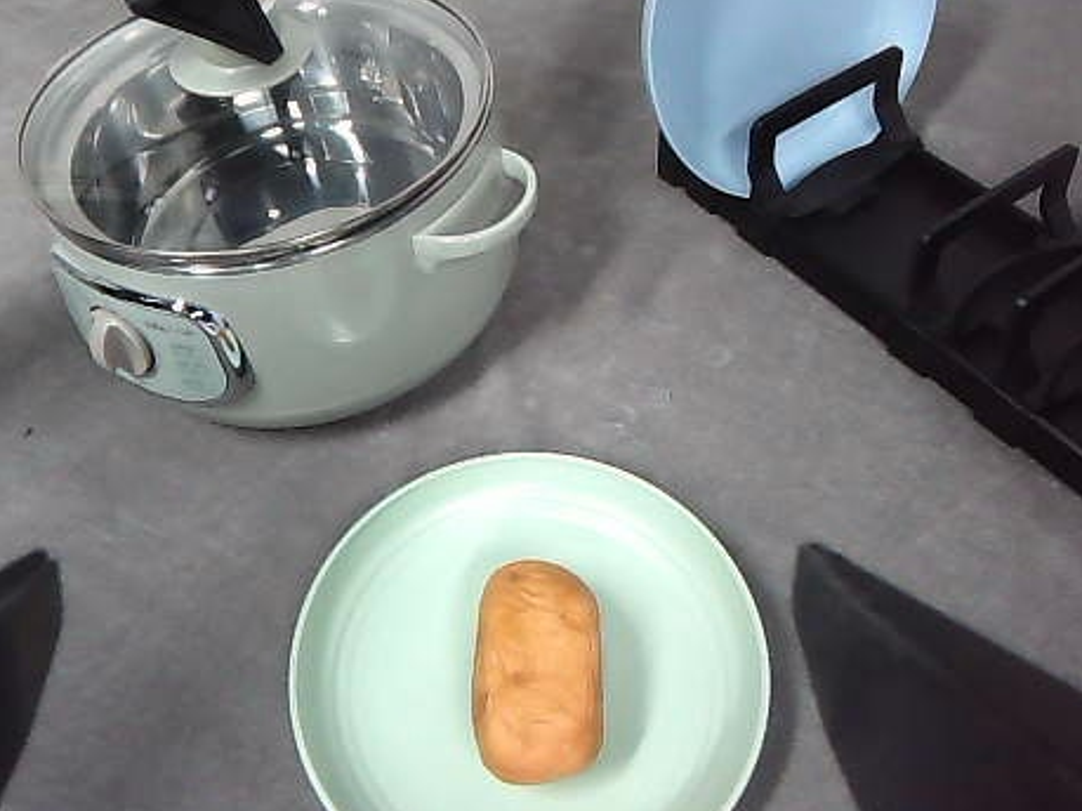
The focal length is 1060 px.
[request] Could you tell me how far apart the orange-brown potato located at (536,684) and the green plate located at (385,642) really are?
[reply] 0.091m
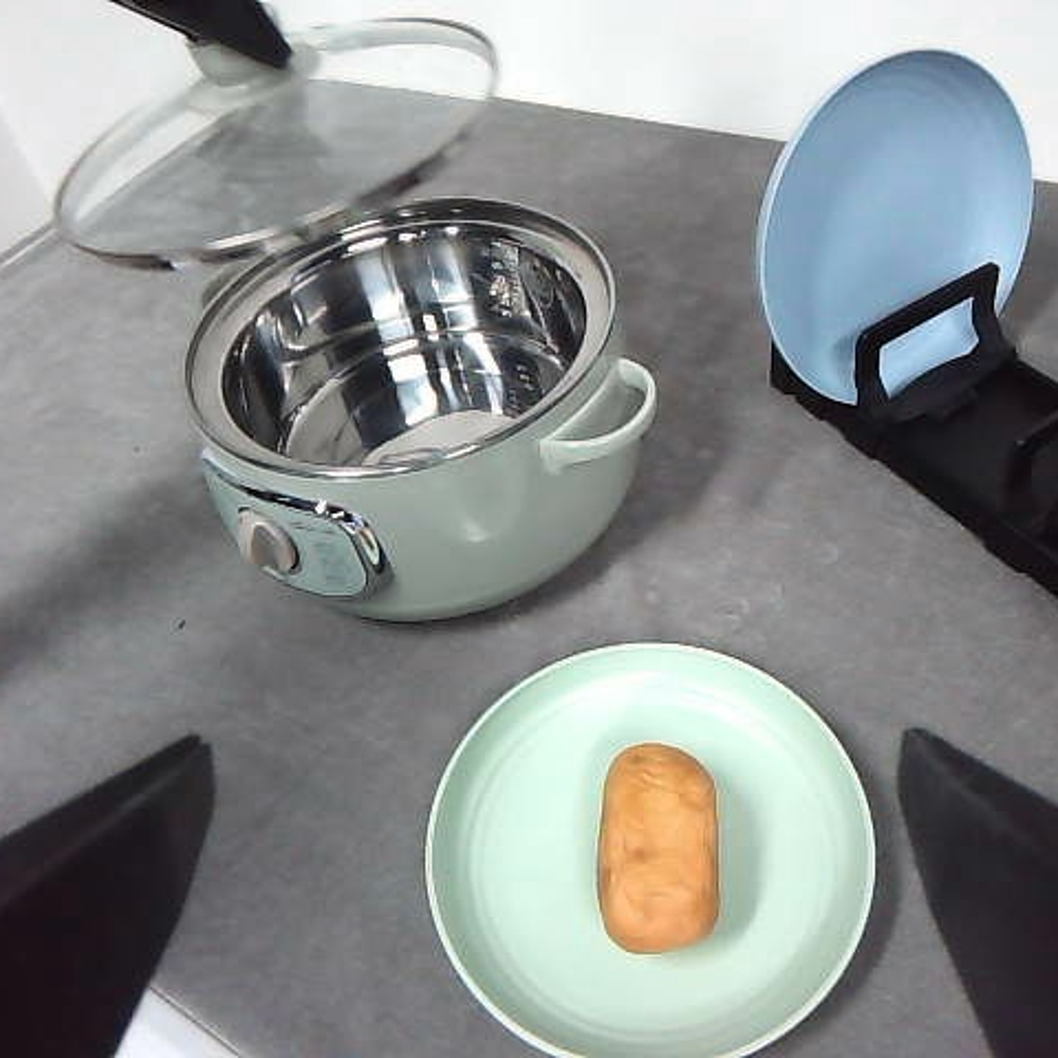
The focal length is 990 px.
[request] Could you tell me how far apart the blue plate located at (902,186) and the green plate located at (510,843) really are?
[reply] 0.437m
